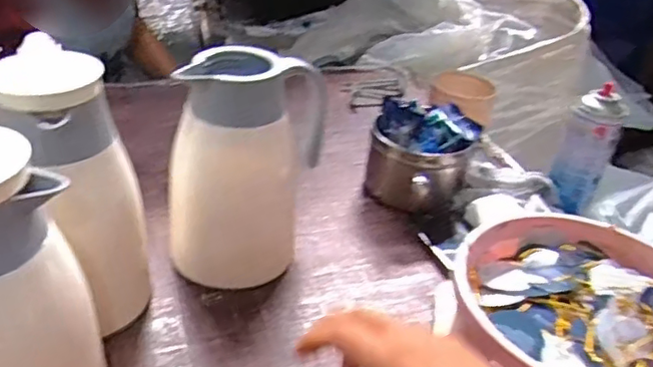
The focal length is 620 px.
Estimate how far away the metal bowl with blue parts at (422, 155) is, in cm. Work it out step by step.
Edge pixels: (447, 104), (411, 212)
True size ≈ 14.9 cm
Size in the image = √((447 - 411)² + (212 - 104)²) = 114 px
Depth = focal length · true size / size in the image = 620 · 14.9 / 114 = 81.0 cm
